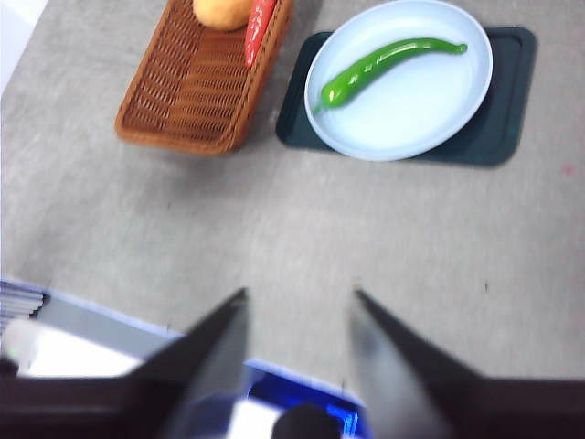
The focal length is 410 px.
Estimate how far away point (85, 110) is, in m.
0.67
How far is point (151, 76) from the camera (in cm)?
55.3
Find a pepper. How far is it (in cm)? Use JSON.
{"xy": [345, 86], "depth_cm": 45.6}
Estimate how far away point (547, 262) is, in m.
0.36
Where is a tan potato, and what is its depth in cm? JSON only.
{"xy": [218, 14], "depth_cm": 53.0}
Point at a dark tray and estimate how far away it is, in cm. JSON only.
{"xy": [486, 142], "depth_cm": 41.0}
